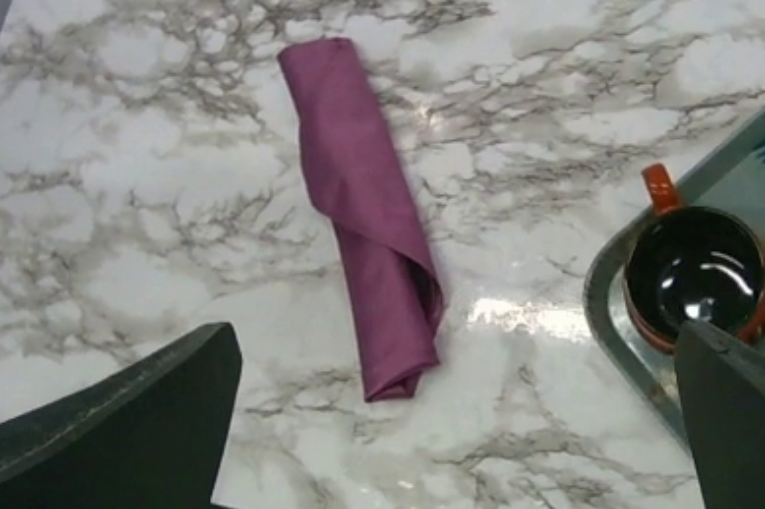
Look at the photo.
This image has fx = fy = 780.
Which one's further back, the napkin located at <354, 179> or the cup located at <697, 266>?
The napkin.
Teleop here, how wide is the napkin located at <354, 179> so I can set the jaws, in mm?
It's about 54 mm across.
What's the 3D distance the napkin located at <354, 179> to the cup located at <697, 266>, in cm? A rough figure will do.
About 24 cm apart.
